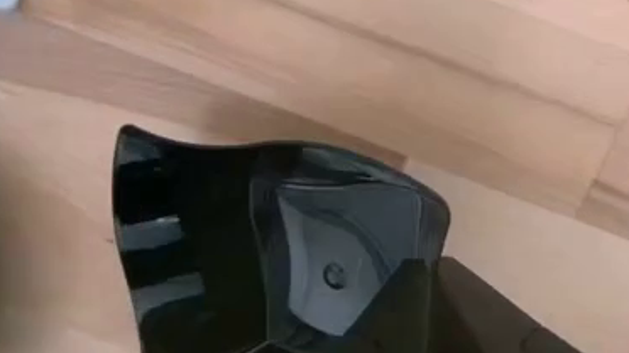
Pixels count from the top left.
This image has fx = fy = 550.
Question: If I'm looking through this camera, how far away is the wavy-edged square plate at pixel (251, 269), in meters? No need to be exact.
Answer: 0.15 meters from the camera.

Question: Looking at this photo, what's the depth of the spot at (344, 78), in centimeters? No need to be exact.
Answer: I'd estimate 15 centimeters.

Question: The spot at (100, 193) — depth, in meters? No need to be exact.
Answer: The depth is 0.17 meters.

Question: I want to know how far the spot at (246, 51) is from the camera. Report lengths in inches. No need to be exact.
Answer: Looks like 6 inches.

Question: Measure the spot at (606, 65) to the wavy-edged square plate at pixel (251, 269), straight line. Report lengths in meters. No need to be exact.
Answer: Just about 0.11 meters.

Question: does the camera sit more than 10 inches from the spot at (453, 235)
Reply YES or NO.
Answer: NO

